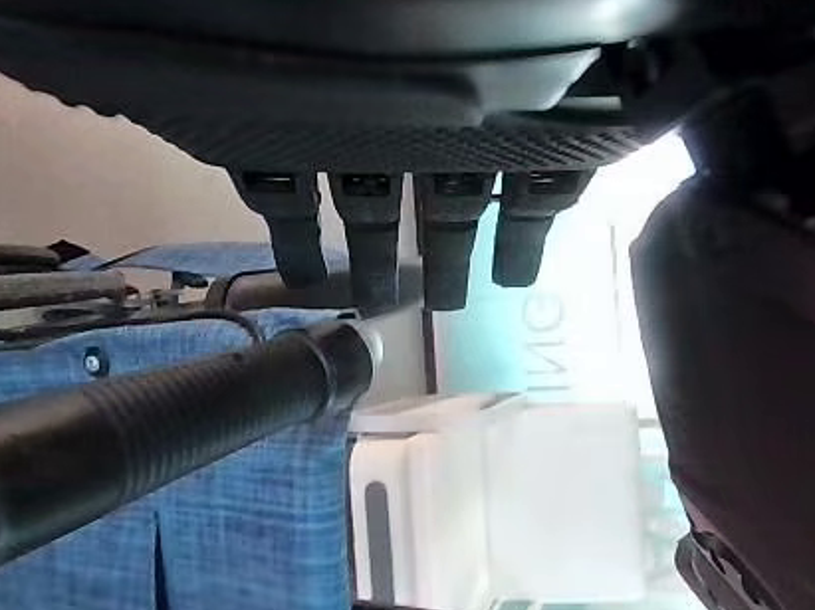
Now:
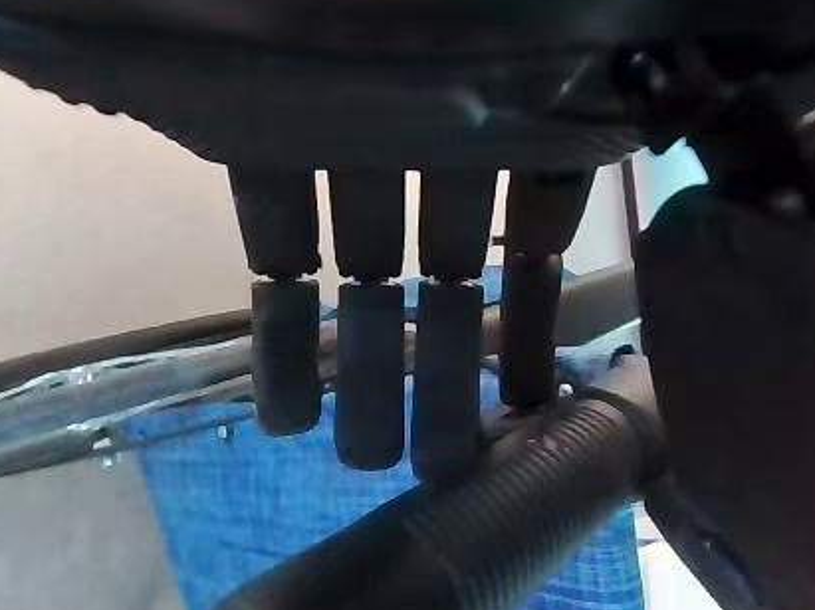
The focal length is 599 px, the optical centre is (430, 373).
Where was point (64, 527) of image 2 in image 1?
out of view
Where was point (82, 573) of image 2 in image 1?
out of view
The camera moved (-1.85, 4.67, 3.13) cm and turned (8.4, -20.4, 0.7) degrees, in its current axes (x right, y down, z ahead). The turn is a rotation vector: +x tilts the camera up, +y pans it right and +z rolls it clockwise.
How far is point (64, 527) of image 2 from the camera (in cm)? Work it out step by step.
Match in image 1: out of view, so can't triangulate
Depth ~ 78.4 cm
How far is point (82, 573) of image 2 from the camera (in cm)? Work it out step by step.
Match in image 1: out of view, so can't triangulate
Depth ~ 79.7 cm
